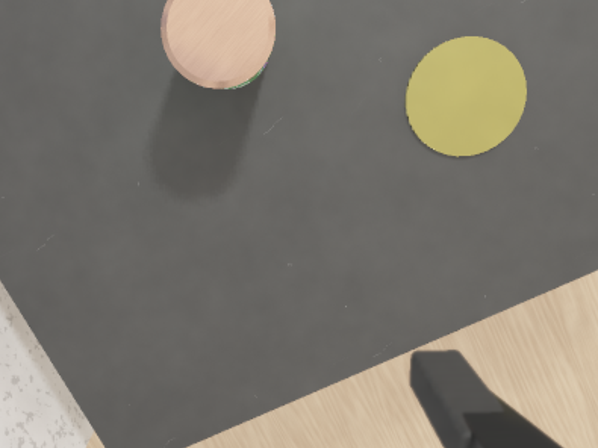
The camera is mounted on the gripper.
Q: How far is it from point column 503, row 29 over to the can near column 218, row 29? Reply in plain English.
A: Around 24.3 cm.
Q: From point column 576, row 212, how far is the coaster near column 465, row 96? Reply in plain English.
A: It's about 13.6 cm.
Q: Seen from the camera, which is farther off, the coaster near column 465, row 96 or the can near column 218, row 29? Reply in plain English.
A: That would be the coaster.
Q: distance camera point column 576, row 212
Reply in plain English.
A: Its depth is about 47.1 cm.
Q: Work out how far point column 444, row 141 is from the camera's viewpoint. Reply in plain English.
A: Depth: 44.4 cm.
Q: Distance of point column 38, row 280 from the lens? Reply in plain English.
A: It's roughly 45.0 cm from the lens.
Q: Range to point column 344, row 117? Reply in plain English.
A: The camera is 43.7 cm from point column 344, row 117.
